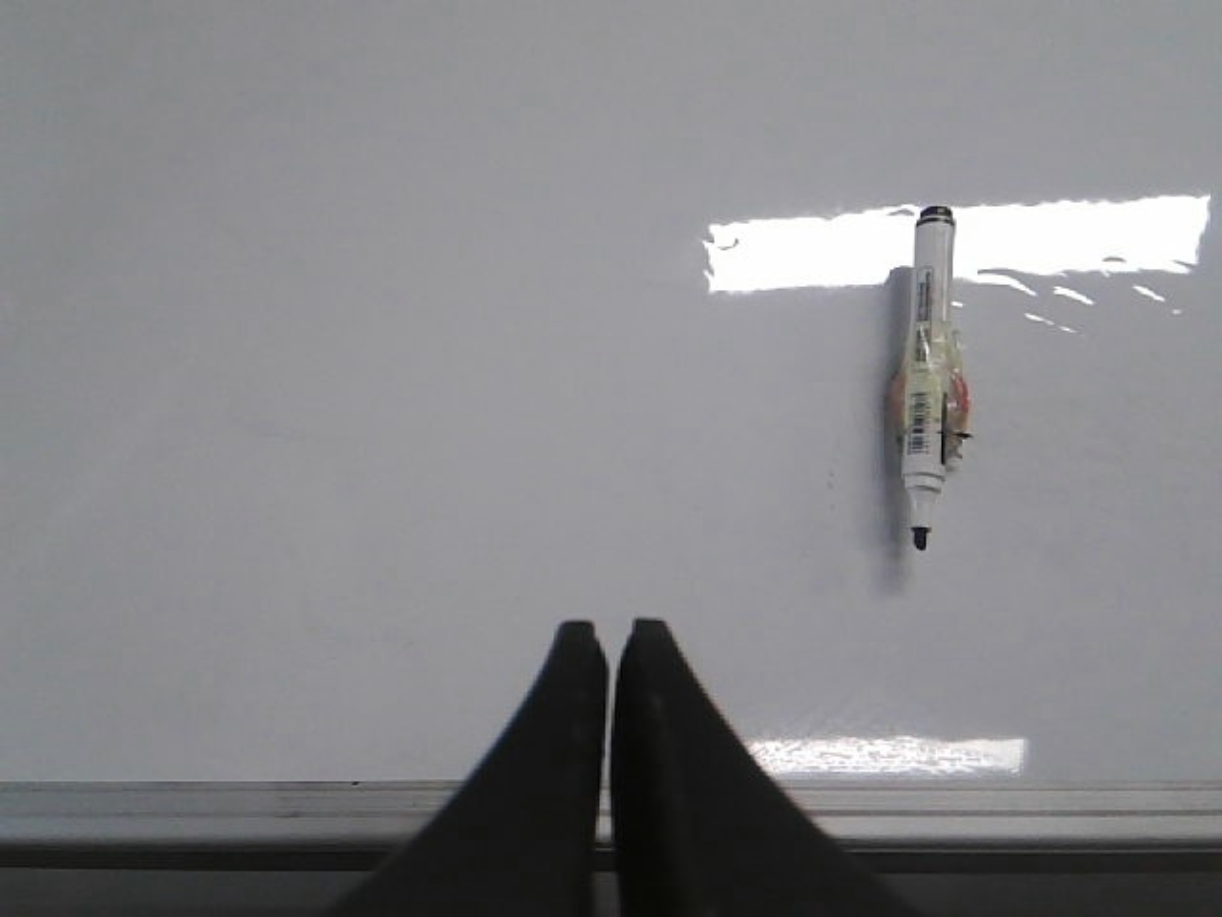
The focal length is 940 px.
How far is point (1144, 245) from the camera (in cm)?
39.2
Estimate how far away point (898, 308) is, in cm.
38.4
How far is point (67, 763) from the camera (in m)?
0.319
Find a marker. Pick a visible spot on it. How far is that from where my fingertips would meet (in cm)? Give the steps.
Where the fingertips would meet: at (608, 687), depth ~ 11.6 cm
Marker: at (936, 390), depth ~ 34.5 cm
Ahead = object depth - fingertip depth = 34.5 - 11.6 = 22.9 cm
Right of the fingertips ~ 11.9 cm
Down from the fingertips ~ -4.4 cm
Total distance = sqrt(ahead**2 + right**2 + down**2) = sqrt(22.9**2 + 11.9**2 + (-4.4)**2) = 26.2 cm
